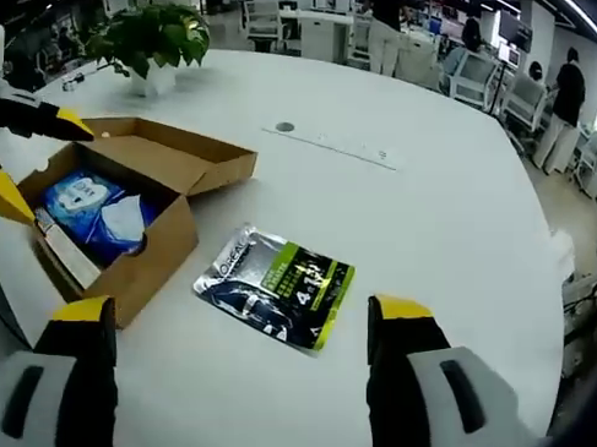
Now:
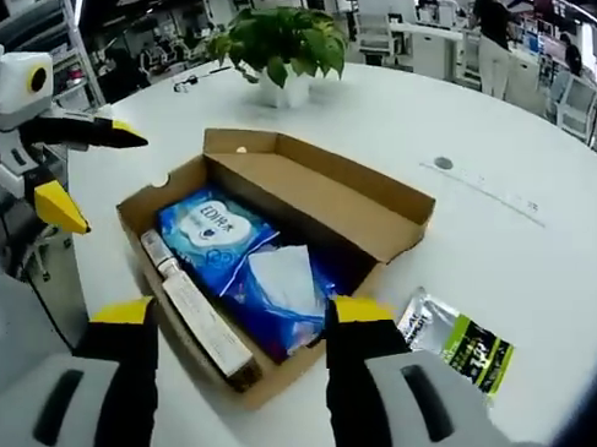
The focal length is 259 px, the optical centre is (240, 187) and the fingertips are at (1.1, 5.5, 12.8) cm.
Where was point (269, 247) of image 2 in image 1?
[115, 201]
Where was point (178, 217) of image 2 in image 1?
[58, 194]
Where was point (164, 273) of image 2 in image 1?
[50, 236]
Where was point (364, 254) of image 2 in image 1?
[171, 191]
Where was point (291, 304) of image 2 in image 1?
[127, 235]
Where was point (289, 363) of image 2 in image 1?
[114, 267]
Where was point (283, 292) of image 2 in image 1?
[123, 228]
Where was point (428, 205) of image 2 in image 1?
[239, 153]
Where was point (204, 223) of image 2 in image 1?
[75, 194]
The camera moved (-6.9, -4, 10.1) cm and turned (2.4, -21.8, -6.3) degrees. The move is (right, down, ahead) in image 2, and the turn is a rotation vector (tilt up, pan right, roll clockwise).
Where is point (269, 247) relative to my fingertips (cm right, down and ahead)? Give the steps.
Match in image 1: (115, 201)
Lens distortion: too large to triangulate
Estimated depth ≈ 26.4 cm
Right of the camera ≈ 3.1 cm
Down from the camera ≈ 6.3 cm
From the fingertips = (right, down, depth) - fingertips = (3.1, 6.3, 26.4) - (1.1, 5.5, 12.8) = (2.0, 0.8, 13.6) cm
Between the fingers? no
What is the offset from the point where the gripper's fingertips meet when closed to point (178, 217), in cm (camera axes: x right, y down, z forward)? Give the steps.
Match in image 1: (58, 194)
Lens distortion: too large to triangulate
Estimated depth ≈ 36.3 cm
Right of the camera ≈ -8.9 cm
Down from the camera ≈ 4.3 cm
From the fingertips = (right, down, depth) - fingertips = (-8.9, 4.3, 36.3) - (1.1, 5.5, 12.8) = (-10.0, -1.2, 23.5) cm
Between the fingers? no
